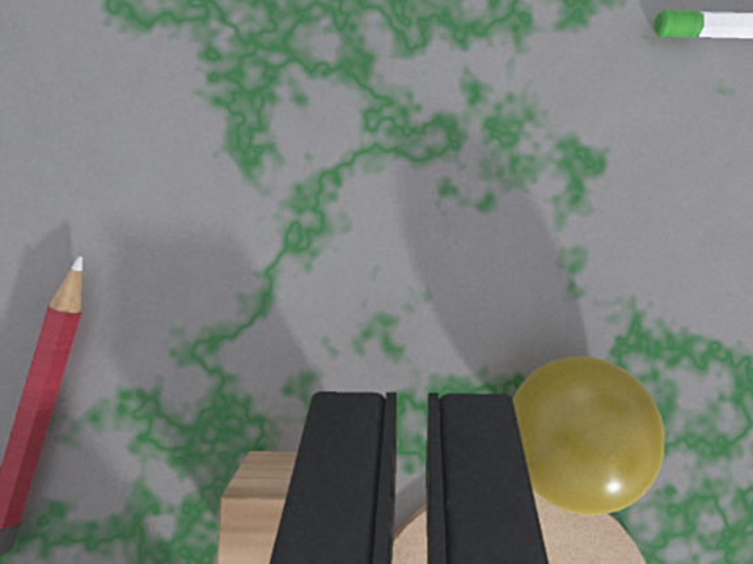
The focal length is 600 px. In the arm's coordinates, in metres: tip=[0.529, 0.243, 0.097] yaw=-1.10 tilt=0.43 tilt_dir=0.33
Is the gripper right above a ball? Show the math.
Ball: at (588, 435)
Spot straight below the gripper: (397, 353)
Error right in the image ≈ 0.046 m
Error up in the image ≈ -0.012 m
Image right, in the arm's axes = (cos(yaw), sin(yaw)) = (cos(-1.10), sin(-1.10)) = (0.454, -0.891)
Image up, in the arm's axes = (-sin(yaw), cos(yaw)) = (0.891, 0.454)
Move = error right × image right + error up × image up = 0.046 × (0.454, -0.891) + (-0.012) × (0.891, 0.454) = (0.010, -0.046) m
Goal = tip + move = (0.529, 0.243) + (0.010, -0.046) = (0.539, 0.197) m
Length of the move = √(0.010² + (-0.046)²) = 0.047 m
Lined up (within 0.02 m)? 0.047 ≥ 0.02, so no
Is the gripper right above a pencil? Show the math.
Pencil: at (38, 403)
Spot straight below the gripper: (397, 353)
Error right in the image ≈ -0.103 m
Error up in the image ≈ -0.013 m
Image right, in the arm's axes = (cos(yaw), sin(yaw)) = (cos(-1.10), sin(-1.10)) = (0.454, -0.891)
Image up, in the arm's axes = (-sin(yaw), cos(yaw)) = (0.891, 0.454)
Move = error right × image right + error up × image up = -0.103 × (0.454, -0.891) + (-0.013) × (0.891, 0.454) = (-0.058, 0.086) m
Goal = tip + move = (0.529, 0.243) + (-0.058, 0.086) = (0.471, 0.329) m
Length of the move = √((-0.058)² + 0.086²) = 0.104 m
Lined up (within 0.02 m)? 0.104 ≥ 0.02, so no
